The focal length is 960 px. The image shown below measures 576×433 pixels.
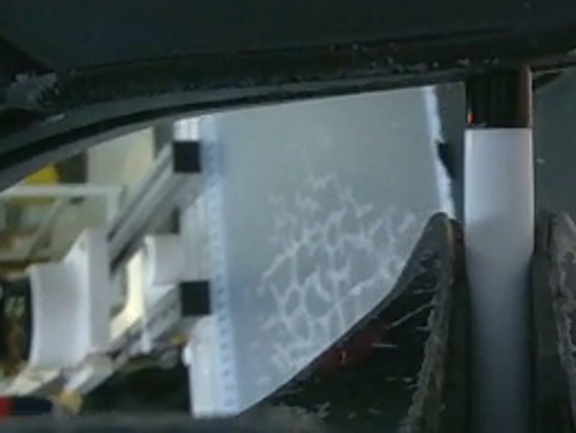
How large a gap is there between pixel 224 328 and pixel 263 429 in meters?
0.749

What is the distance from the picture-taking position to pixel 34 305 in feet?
3.505

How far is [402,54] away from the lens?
0.111m

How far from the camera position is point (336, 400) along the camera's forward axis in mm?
81

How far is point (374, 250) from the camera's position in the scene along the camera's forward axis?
1.767 feet

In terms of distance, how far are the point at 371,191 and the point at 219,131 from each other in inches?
11.06

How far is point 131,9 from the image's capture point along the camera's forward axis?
0.372 feet

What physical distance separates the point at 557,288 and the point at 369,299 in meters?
0.440

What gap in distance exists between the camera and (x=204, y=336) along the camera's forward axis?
2.716ft

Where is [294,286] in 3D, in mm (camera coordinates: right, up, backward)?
(7, -44, -646)

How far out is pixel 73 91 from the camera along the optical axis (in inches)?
4.18

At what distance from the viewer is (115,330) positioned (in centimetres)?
103.2

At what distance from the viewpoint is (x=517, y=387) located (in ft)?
0.345

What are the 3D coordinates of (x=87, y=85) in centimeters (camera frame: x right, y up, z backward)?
(-2.0, 1.4, -10.7)

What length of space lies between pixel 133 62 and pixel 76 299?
0.970 meters

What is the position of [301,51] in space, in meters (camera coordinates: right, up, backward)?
(0.002, 0.019, -0.110)

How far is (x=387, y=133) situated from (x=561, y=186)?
0.157 metres
